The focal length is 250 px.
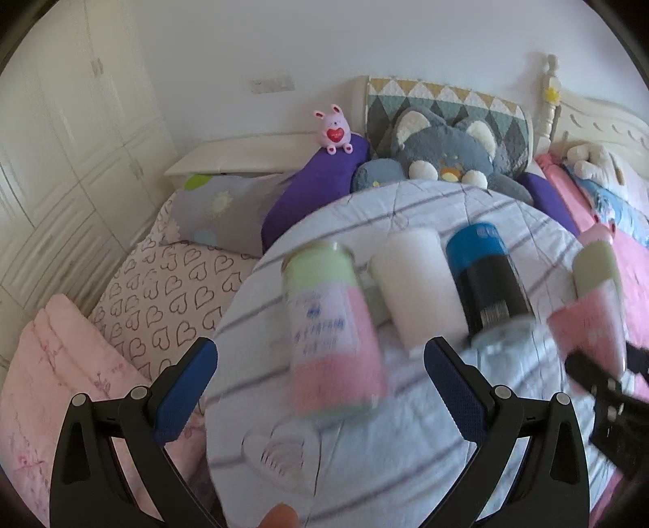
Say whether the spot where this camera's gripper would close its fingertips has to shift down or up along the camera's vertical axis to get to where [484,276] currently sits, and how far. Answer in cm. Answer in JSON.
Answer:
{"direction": "up", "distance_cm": 2.7}

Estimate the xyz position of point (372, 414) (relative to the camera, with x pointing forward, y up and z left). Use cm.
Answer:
(16.2, -11.1, -4.0)

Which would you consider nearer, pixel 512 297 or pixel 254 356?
pixel 512 297

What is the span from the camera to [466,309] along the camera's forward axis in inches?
7.29

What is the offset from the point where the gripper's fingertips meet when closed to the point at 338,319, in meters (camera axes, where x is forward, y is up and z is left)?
(0.022, 0.002, -0.013)

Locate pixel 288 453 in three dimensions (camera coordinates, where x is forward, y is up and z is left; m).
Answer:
(0.147, -0.139, 0.023)

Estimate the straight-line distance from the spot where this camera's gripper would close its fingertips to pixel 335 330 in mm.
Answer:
20

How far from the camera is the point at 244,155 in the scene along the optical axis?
1.092m

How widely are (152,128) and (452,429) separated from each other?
1972mm

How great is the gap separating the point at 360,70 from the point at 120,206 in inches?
61.75

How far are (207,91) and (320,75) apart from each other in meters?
0.705

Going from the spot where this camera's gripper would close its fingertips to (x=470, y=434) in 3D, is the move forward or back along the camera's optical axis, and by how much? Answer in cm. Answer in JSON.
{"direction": "back", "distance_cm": 7.1}

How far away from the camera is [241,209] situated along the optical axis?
85.6cm

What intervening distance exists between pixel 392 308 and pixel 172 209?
1.128 metres

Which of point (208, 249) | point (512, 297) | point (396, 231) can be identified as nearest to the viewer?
point (512, 297)

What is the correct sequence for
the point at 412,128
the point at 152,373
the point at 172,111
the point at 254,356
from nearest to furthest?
the point at 254,356, the point at 152,373, the point at 412,128, the point at 172,111

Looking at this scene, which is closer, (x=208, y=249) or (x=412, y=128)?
(x=412, y=128)

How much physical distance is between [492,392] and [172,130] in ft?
6.519

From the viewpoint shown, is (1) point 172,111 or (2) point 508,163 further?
(1) point 172,111

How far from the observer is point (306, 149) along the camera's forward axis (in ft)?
3.374

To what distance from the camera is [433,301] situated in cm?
16.2

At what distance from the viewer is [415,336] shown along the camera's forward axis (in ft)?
0.530

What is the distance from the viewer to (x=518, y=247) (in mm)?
245

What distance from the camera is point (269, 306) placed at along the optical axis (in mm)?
235

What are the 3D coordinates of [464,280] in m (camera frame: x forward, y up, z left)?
(0.193, -0.012, -0.128)

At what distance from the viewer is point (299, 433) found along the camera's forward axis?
157 mm

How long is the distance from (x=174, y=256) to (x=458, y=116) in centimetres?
124.5
